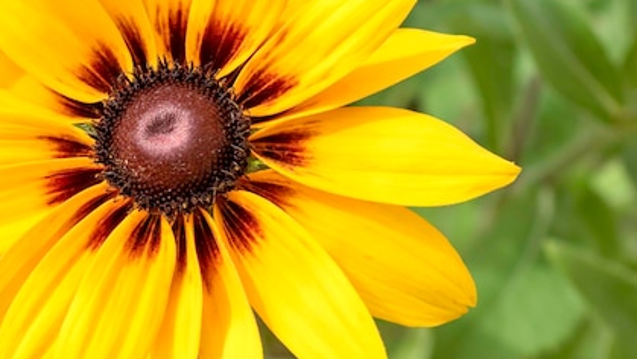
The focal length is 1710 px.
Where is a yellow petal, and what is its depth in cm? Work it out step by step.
Location: (383, 155)
Edges: (253, 140), (517, 174)
Span in pixels = √((517 − 253)² + (174 − 140)²) = 266 px
Real span ≈ 3.4 cm
Depth = focal length × real span / span in pixels = 1710 × 3.4 / 266 = 21.9 cm
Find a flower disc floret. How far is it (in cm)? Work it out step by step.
Location: (172, 139)
Edges: (95, 137), (247, 140)
Span in pixels = √((247 − 95)² + (140 − 137)²) = 152 px
Real span ≈ 2.1 cm
Depth = focal length × real span / span in pixels = 1710 × 2.1 / 152 = 23.6 cm
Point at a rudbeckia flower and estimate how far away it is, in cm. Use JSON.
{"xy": [174, 154], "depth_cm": 23.7}
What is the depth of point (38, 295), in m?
0.228
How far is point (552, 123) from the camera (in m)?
0.355
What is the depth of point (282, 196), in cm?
23.3
